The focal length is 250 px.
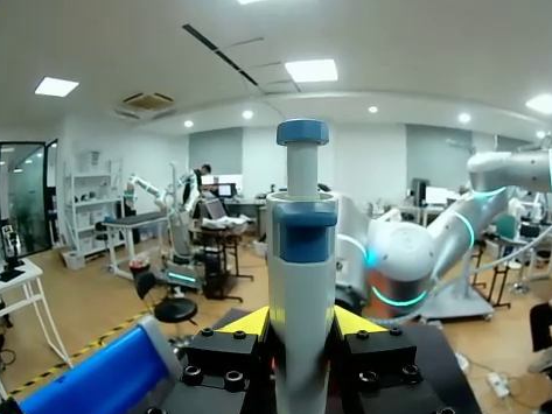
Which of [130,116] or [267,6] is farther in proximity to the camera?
[130,116]

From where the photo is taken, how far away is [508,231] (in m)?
1.638

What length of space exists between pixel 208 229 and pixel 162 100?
266.8cm

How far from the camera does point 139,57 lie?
205.6 centimetres

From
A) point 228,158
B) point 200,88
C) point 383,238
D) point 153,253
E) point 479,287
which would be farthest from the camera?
point 228,158

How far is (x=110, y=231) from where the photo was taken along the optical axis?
110.81 inches

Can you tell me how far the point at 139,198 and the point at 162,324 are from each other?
12.568ft

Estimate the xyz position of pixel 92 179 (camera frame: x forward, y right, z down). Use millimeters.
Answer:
(3697, -3450, -553)

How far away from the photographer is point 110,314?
1.877 m

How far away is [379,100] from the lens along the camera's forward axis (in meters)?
3.465

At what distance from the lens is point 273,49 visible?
7.522 feet

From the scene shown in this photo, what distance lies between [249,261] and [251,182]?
98.83 inches

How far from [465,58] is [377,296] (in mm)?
2943

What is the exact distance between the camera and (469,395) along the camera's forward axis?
28.0cm

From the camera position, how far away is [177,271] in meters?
2.556

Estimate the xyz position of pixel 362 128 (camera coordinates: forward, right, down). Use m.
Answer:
(4.879, 1.809, -1.687)

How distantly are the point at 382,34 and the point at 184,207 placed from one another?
3003 millimetres

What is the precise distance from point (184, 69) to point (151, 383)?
3203 mm

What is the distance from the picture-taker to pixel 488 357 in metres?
1.025

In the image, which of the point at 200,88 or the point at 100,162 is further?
the point at 100,162

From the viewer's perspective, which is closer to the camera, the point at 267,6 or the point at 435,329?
the point at 435,329

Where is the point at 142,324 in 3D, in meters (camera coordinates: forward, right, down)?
(0.236, -0.159, 0.134)

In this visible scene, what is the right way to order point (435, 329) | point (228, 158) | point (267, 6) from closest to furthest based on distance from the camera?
1. point (435, 329)
2. point (267, 6)
3. point (228, 158)
